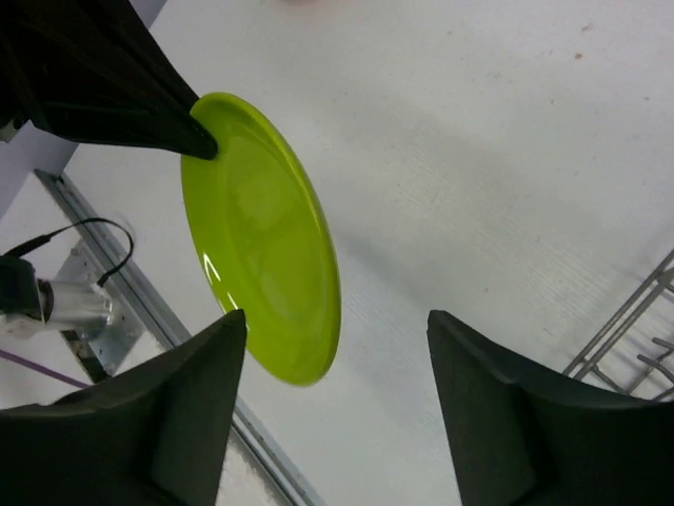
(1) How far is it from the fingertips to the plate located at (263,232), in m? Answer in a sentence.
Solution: The Euclidean distance from the gripper fingertips to the plate located at (263,232) is 0.119m.
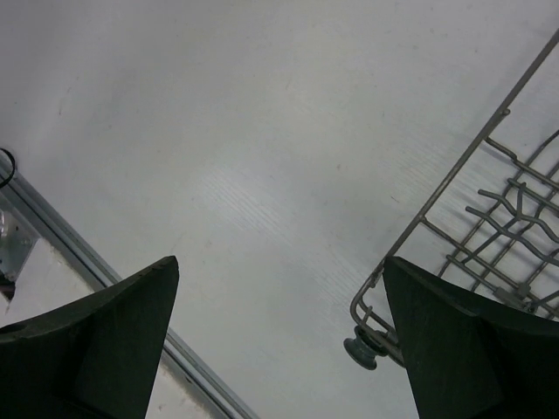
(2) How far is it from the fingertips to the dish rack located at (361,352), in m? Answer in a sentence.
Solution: The Euclidean distance from the gripper fingertips to the dish rack located at (361,352) is 0.133m.
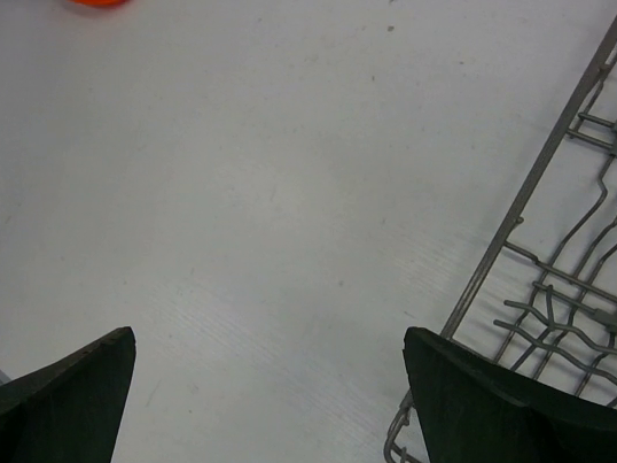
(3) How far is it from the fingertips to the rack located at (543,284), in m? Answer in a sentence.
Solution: The Euclidean distance from the gripper fingertips to the rack located at (543,284) is 0.281m.
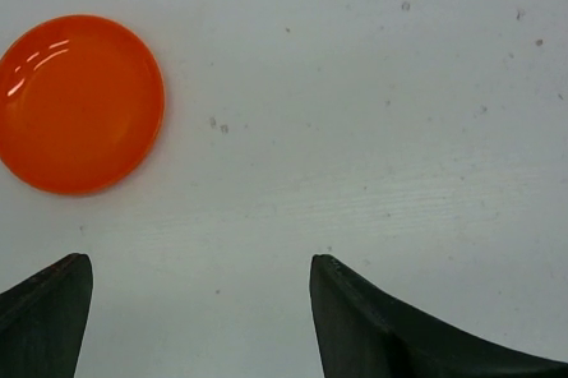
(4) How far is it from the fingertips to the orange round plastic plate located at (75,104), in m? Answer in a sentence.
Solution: The Euclidean distance from the gripper fingertips to the orange round plastic plate located at (75,104) is 0.302m.
